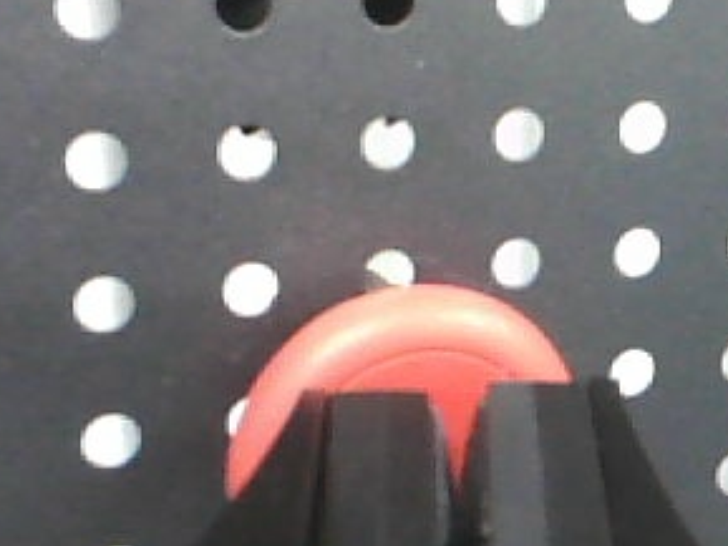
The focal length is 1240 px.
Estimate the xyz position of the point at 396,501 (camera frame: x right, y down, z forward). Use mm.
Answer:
(3, 17, 97)

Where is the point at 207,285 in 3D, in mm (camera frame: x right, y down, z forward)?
(-18, 1, 143)

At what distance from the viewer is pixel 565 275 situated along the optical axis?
0.496 feet

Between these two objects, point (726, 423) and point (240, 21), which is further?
point (726, 423)

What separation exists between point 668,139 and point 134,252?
65 mm

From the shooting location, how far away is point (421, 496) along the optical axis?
3.82 inches

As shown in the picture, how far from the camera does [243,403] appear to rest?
5.79 inches

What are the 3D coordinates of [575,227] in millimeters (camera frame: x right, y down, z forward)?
(26, -5, 149)

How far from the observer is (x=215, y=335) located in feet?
0.476

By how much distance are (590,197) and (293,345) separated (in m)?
0.043

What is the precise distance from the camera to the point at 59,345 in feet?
0.464

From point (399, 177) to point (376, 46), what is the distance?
16 millimetres

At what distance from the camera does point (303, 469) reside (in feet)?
0.327

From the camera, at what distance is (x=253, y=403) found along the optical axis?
0.133 meters

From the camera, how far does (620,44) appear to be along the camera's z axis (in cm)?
14.3

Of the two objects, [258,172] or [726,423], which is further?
[726,423]

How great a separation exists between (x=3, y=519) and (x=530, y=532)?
0.252 feet

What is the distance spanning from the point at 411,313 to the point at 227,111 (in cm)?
3.1

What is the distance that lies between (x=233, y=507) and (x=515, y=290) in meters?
0.065

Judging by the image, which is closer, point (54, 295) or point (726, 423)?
point (54, 295)

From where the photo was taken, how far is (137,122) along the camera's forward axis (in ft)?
0.446
